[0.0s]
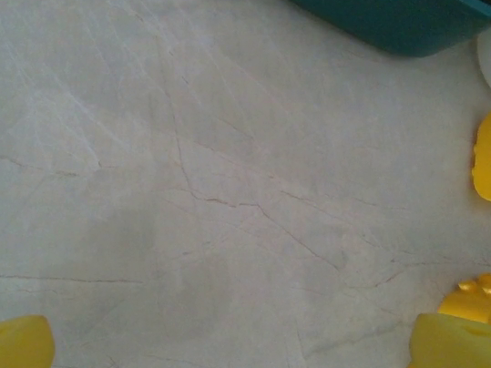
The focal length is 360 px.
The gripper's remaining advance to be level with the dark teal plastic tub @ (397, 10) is 13.3 cm.
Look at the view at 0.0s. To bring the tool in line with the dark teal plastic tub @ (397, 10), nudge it right.
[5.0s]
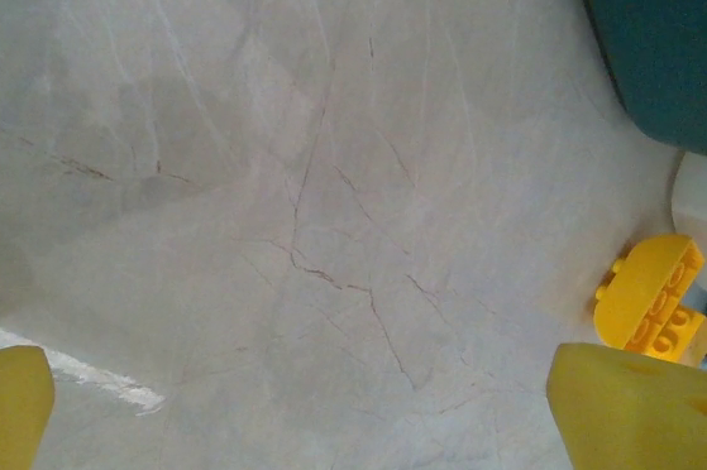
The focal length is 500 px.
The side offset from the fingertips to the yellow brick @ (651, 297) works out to 16.4 cm right.
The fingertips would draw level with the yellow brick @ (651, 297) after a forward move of 11.2 cm.
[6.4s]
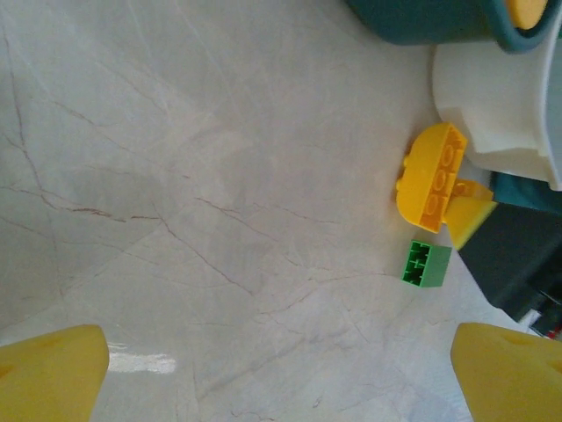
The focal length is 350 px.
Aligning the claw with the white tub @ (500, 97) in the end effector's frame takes 12.1 cm right and 4.7 cm up.
